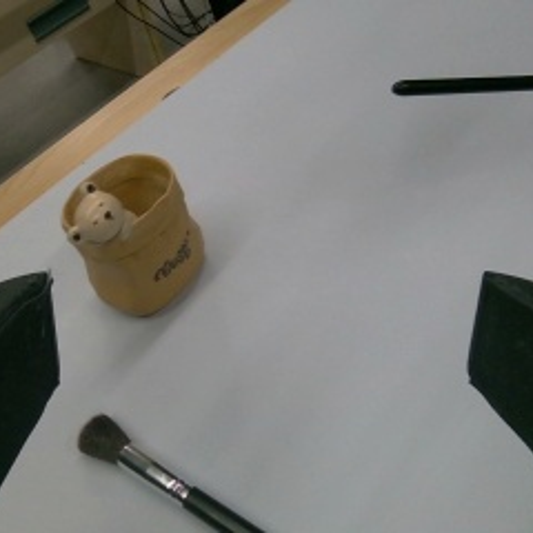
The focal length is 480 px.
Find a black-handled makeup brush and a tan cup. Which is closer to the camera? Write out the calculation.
Black-handled makeup brush: pixel (103, 438), depth ≈ 27.0 cm
Tan cup: pixel (143, 267), depth ≈ 30.0 cm
Comparison: 27.0 < 30.0
Closer to the camera: black-handled makeup brush
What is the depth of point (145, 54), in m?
1.729
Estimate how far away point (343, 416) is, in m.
0.259
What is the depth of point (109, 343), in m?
0.328
